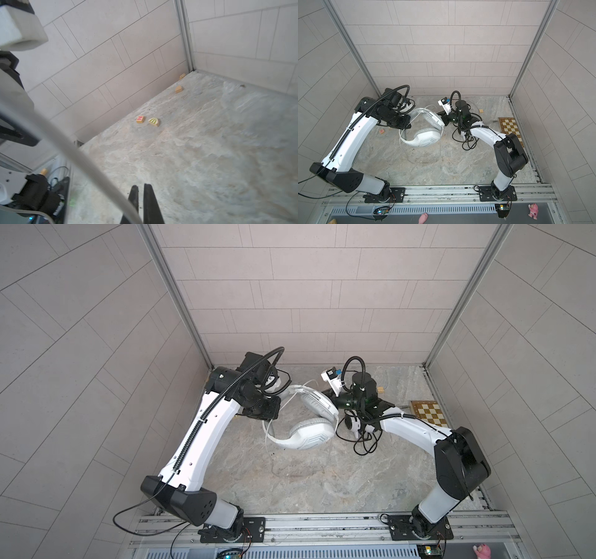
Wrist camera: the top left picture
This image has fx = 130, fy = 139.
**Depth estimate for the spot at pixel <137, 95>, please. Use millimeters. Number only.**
684

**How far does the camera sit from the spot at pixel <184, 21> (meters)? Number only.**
0.599

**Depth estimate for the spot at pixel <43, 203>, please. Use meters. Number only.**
0.337

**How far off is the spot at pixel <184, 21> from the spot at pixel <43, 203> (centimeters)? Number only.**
82.9

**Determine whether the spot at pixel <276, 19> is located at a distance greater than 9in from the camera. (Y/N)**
Y.

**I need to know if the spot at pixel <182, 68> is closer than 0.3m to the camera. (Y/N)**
N.

